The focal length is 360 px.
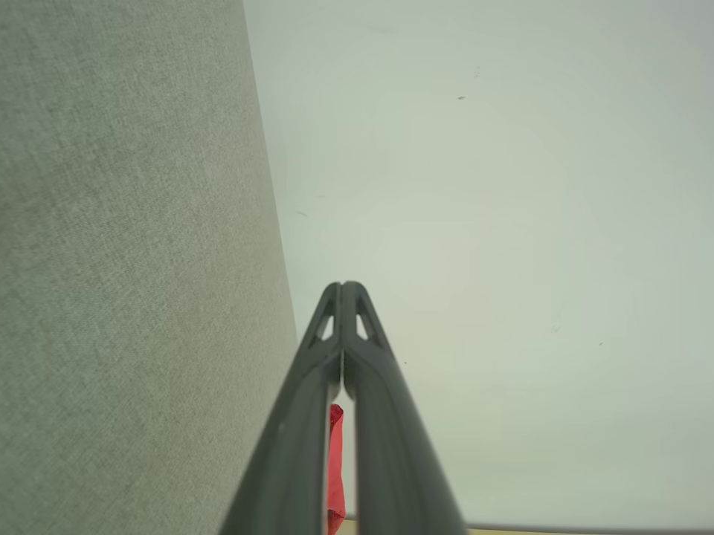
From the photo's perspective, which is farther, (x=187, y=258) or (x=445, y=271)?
(x=445, y=271)

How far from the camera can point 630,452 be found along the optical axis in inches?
28.46

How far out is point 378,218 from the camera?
22.53 inches

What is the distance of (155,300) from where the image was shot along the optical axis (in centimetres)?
21.6

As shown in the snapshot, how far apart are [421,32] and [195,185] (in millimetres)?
377

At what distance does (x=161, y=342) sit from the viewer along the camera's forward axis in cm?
22.0

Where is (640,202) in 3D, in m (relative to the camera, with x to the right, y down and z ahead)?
(0.396, -0.091, 0.516)

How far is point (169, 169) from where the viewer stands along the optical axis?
235mm

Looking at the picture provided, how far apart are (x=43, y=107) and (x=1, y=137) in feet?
0.082

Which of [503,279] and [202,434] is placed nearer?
[202,434]

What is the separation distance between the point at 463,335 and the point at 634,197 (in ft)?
1.051

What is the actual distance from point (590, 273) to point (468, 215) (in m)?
0.215

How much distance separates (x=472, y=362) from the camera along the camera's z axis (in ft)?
2.176

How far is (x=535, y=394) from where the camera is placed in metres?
0.679

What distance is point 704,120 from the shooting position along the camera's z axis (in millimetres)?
464

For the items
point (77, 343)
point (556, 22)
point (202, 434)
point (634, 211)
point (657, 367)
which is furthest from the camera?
point (657, 367)

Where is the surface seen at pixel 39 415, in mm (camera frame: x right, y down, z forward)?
(-134, 63, 138)
